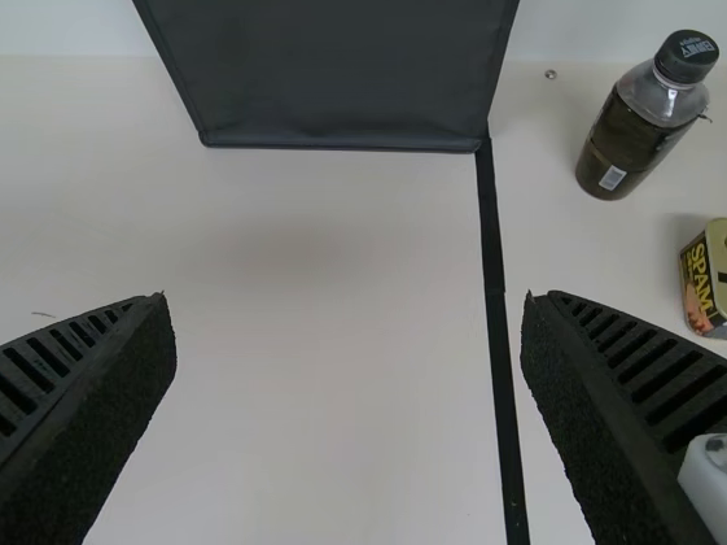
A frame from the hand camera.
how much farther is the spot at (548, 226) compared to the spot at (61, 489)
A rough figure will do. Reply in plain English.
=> The additional distance from the camera to the spot at (548, 226), beyond the spot at (61, 489), is 42 centimeters.
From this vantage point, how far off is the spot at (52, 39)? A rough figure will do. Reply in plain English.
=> Looking through the camera, the spot at (52, 39) is about 59 centimeters away.
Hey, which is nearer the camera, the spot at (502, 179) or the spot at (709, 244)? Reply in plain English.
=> Checking the spot at (502, 179) against the spot at (709, 244), the one with less depth is the spot at (709, 244).
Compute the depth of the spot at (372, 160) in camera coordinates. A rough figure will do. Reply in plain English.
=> Measured from the camera, the spot at (372, 160) is 54 centimeters away.
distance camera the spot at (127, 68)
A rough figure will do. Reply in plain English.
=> The camera is separated from the spot at (127, 68) by 60 centimeters.
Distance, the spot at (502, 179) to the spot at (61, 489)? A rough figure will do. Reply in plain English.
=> The real-world distance between the spot at (502, 179) and the spot at (61, 489) is approximately 50 centimeters.
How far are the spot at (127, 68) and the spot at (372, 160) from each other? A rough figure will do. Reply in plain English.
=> distance from the spot at (127, 68) to the spot at (372, 160) is roughly 32 centimeters
